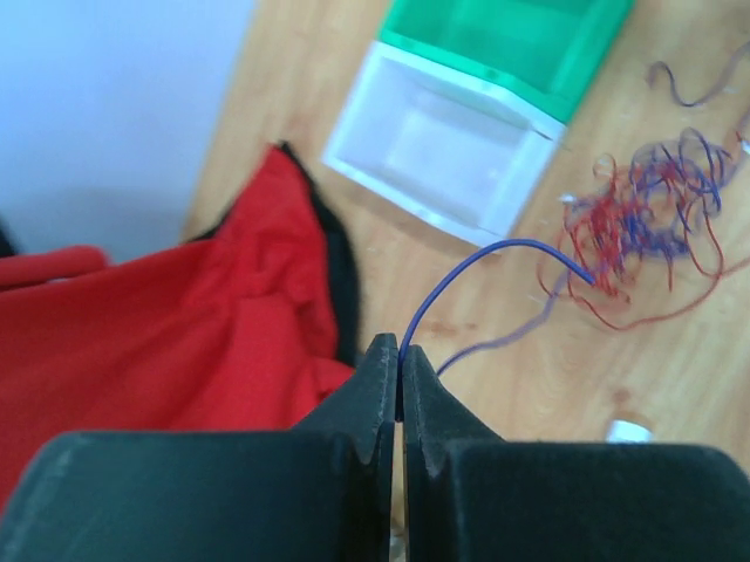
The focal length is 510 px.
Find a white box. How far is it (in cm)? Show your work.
Position in the image: (440, 141)
Opposite edges: (348, 97), (534, 189)
Size in the image = sqrt((534 - 348)^2 + (189 - 97)^2) = 208 px
Physical size: about 19.1 cm
Distance from the camera = focal length * physical size / size in the image = 510 * 19.1 / 208 = 46.8 cm
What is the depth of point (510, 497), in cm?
3.2
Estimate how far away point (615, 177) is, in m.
0.422
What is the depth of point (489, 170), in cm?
47.8
